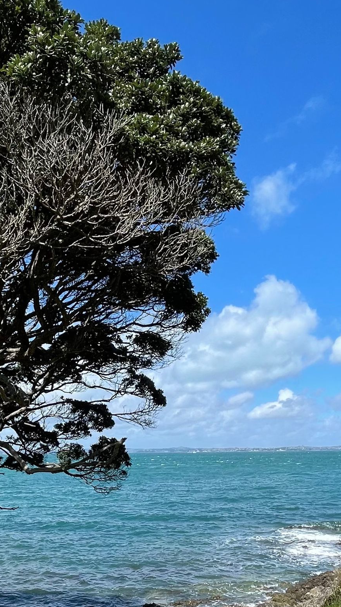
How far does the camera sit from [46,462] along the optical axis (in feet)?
37.0

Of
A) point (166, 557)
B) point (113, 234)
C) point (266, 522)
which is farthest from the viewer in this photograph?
point (266, 522)

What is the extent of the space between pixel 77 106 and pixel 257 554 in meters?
21.8

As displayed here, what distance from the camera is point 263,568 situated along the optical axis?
21.5m

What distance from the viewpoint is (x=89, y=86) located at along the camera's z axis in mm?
8531

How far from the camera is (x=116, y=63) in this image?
370 inches

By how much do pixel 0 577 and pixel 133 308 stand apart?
13426 mm

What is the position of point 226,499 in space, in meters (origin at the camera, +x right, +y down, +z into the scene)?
(4.61, 16.68, 46.20)

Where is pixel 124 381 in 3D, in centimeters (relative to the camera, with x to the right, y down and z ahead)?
(-105, 174, 1197)

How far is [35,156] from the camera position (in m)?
7.52

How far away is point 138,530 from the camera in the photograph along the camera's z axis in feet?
95.3

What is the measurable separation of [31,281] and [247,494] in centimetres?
4763

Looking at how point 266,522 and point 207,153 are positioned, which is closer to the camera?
point 207,153

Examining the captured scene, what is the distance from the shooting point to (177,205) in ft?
29.4

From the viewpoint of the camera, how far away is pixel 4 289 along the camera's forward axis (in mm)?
9171

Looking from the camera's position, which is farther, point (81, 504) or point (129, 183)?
point (81, 504)

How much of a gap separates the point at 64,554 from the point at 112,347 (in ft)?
51.3

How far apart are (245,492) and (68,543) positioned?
3141 cm

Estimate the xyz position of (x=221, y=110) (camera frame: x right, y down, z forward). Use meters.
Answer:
(0.79, -3.27, 10.56)

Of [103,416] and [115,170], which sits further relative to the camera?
[103,416]

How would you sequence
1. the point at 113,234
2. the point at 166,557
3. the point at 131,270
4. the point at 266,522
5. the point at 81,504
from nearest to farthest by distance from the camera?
the point at 113,234 → the point at 131,270 → the point at 166,557 → the point at 266,522 → the point at 81,504

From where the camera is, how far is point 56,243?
8.36m

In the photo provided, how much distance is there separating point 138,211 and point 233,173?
2653mm
